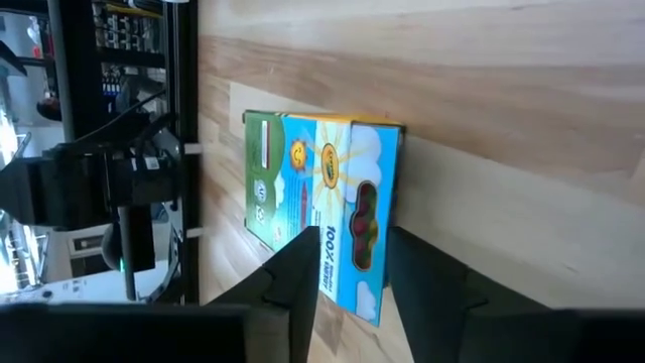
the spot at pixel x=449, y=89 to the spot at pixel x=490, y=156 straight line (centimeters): 3
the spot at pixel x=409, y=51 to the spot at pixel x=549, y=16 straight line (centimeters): 5
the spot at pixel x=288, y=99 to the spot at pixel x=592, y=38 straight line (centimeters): 15
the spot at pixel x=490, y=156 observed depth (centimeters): 10
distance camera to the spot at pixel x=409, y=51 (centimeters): 12
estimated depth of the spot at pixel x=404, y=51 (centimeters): 13
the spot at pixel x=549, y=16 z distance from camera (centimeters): 9
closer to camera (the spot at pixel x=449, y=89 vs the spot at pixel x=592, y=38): spot at pixel x=592, y=38
